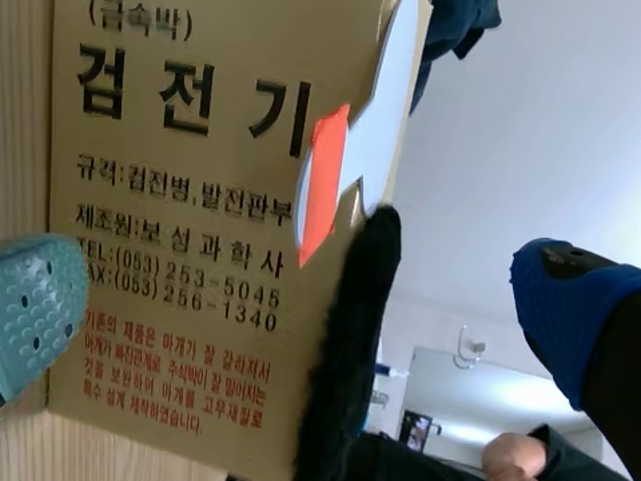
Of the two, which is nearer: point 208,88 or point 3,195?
point 208,88

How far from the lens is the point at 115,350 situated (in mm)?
180

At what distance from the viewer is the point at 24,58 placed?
0.524ft

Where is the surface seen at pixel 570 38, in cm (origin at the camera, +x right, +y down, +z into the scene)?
(53.4, -43.2, 108.2)

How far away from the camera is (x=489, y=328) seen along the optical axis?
244.7cm

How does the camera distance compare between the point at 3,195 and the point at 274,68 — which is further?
the point at 3,195

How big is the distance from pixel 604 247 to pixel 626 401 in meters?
1.835

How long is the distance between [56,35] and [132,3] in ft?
0.089

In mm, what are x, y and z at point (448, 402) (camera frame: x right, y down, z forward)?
(635, 808, 2564)

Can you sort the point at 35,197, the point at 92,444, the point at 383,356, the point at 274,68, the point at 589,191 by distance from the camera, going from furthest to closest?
the point at 383,356 > the point at 589,191 > the point at 92,444 > the point at 35,197 > the point at 274,68

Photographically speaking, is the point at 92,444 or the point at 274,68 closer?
the point at 274,68

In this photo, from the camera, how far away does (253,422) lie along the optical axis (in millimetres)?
170

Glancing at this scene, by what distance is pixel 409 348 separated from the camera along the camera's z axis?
257.1 cm

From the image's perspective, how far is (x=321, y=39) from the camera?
13.6 centimetres

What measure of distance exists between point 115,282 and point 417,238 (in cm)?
191.6

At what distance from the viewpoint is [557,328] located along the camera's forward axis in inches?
3.63

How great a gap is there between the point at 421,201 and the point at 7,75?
1.701 metres

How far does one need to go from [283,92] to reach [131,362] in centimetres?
10.4

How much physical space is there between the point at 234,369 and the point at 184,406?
0.025 m

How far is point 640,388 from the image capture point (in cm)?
7.4

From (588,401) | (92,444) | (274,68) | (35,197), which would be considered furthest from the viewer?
(92,444)

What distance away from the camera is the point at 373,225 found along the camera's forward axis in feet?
0.529

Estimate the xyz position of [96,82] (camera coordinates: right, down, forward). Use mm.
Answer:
(-66, -47, 156)
